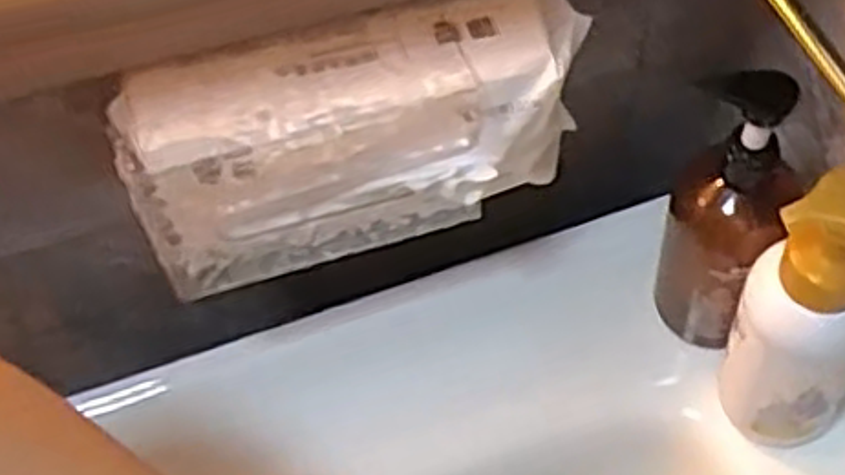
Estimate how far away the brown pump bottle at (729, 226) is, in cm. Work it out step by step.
Edges: (785, 71), (679, 339)
Actual span ≈ 16.6 cm
Span in the image = √((785 - 679)² + (339 - 71)²) = 288 px
Focal length ≈ 1080 px
Depth = focal length · actual span / span in the image = 1080 · 16.6 / 288 = 62.2 cm
